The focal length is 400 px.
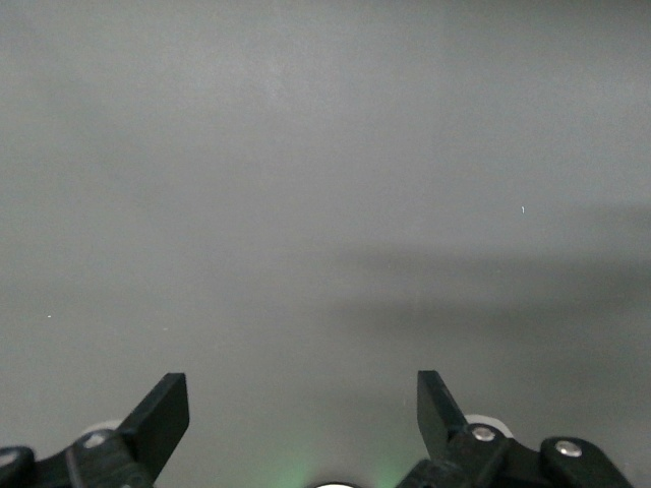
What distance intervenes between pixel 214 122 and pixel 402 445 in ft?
1.855

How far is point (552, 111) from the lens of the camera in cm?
49.5

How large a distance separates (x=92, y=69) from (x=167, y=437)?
0.551m

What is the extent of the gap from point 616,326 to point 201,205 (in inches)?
24.25

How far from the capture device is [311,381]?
61.1cm

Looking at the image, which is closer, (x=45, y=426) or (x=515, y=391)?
(x=515, y=391)

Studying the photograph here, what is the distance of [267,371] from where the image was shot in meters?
0.611

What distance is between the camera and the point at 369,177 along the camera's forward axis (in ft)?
1.736

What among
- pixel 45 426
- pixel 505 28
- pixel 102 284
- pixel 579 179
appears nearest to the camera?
pixel 505 28

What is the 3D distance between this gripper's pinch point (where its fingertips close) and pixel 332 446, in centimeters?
54.0

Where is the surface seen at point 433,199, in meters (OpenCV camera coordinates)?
(0.142, -0.066, 0.531)

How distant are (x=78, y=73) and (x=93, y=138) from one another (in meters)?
0.084

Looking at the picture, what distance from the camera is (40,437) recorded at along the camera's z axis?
2.197ft

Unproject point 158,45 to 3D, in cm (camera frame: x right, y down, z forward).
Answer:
(-22.0, -26.2, 50.4)

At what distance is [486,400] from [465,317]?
0.143m

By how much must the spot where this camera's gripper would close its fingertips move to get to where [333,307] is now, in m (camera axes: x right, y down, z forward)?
(0.017, 0.024, 0.414)

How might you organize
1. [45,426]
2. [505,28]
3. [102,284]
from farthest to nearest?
[45,426] > [102,284] > [505,28]

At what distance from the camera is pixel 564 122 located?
498 mm

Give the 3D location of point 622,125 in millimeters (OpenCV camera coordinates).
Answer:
(371, -156, 495)

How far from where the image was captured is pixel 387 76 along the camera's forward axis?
49.7 cm

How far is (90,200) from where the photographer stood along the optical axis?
561mm

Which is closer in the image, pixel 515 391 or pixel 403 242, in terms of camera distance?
pixel 403 242

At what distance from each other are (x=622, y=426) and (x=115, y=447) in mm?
739

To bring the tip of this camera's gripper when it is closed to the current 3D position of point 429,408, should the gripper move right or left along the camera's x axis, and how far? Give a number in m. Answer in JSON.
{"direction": "right", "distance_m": 0.044}

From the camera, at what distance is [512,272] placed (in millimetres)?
550

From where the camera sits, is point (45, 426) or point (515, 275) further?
point (45, 426)

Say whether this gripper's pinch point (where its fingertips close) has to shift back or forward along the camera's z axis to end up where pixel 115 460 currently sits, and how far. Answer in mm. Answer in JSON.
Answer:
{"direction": "back", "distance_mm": 66}
